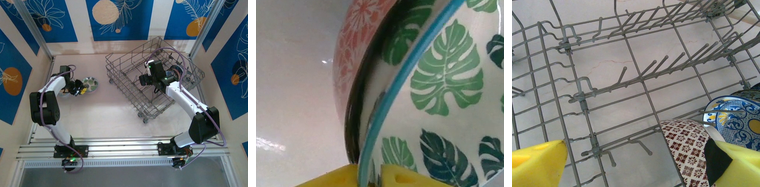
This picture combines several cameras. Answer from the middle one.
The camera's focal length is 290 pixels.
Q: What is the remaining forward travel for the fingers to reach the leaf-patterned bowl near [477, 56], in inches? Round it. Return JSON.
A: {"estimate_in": 3}
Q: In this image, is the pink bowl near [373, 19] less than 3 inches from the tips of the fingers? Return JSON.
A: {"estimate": true}
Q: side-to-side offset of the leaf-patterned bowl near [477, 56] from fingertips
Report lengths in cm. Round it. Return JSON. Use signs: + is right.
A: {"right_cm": 6}
